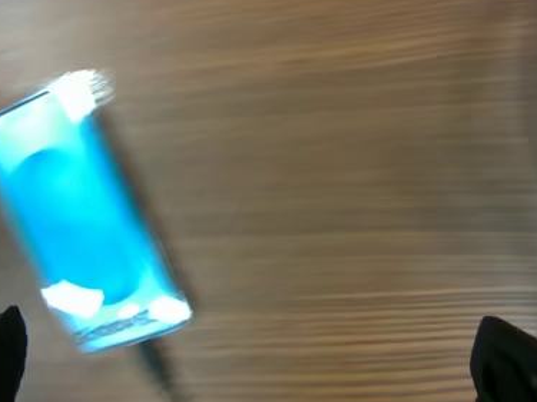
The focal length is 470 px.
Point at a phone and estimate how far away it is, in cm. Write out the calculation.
Location: (42, 149)
Opposite edges: (27, 98), (125, 344)
Size in the image = √((125 − 27)² + (344 − 98)²) = 265 px
Actual size ≈ 14.7 cm
Distance from the camera = focal length × actual size ÷ size in the image = 470 × 14.7 ÷ 265 = 26.1 cm
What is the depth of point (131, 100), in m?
0.239
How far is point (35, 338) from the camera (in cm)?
28.1
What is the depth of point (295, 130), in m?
0.232
